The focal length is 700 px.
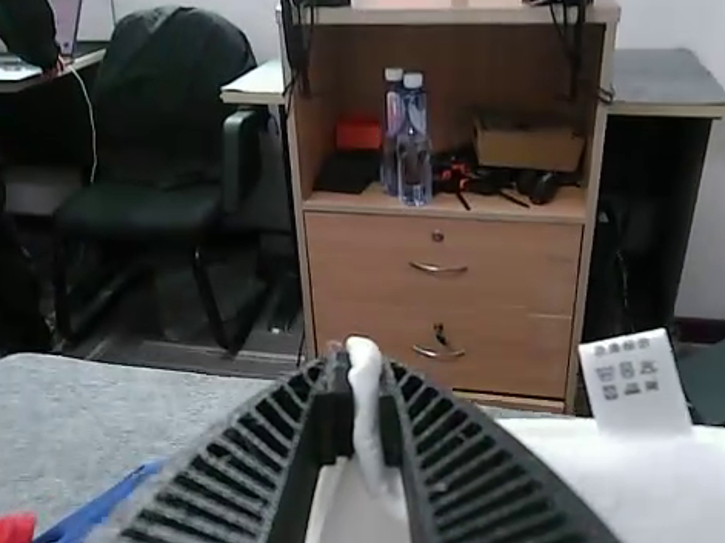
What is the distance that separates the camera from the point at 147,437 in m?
0.561

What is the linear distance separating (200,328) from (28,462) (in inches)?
53.30

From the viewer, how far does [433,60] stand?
144.4 centimetres

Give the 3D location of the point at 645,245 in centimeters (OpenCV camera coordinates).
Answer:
(69.0, -6.4, 168.9)

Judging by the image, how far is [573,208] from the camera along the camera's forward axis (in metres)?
1.291

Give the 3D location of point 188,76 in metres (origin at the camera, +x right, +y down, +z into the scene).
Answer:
(-0.440, -0.495, 1.780)

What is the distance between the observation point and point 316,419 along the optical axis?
0.119m

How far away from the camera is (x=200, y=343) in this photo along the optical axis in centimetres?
183.0

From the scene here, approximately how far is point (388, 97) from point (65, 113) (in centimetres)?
102.9

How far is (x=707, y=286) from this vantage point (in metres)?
1.775

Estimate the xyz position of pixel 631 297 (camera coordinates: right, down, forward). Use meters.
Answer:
(0.681, 0.066, 1.759)

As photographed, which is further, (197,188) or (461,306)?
(197,188)

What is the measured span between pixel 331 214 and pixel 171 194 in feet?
2.030

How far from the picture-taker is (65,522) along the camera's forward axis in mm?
459

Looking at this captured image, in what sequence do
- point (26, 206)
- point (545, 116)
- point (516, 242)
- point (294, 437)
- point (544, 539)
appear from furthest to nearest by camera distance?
1. point (26, 206)
2. point (545, 116)
3. point (516, 242)
4. point (294, 437)
5. point (544, 539)

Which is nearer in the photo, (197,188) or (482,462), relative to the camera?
(482,462)

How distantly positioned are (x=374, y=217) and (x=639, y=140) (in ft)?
2.211

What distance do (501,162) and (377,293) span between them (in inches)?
14.60

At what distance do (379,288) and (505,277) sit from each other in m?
0.255

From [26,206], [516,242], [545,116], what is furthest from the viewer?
[26,206]

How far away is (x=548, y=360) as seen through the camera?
1.394 metres

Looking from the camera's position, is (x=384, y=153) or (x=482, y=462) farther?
(x=384, y=153)

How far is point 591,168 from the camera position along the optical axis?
127.6 centimetres
